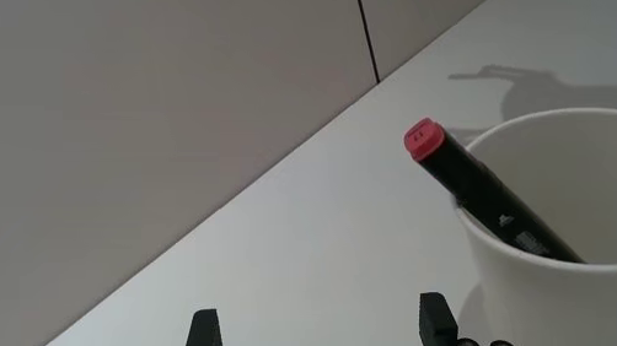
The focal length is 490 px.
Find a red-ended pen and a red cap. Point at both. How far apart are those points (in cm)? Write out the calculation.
Red-ended pen: at (483, 195), depth ≈ 17.7 cm
Red cap: at (425, 136), depth ≈ 16.3 cm
Difference in the image plane ≈ 3.2 cm
Depth difference = 17.7 − 16.3 = 1.4 cm
Straight-line distance = √(difference in the image plane² + depth difference²) = √(3.2² + 1.4²) = 3.5 cm
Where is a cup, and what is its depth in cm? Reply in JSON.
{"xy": [602, 173], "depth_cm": 21.2}
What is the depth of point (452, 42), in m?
0.554
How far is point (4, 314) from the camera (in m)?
0.320
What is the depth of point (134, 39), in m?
0.336
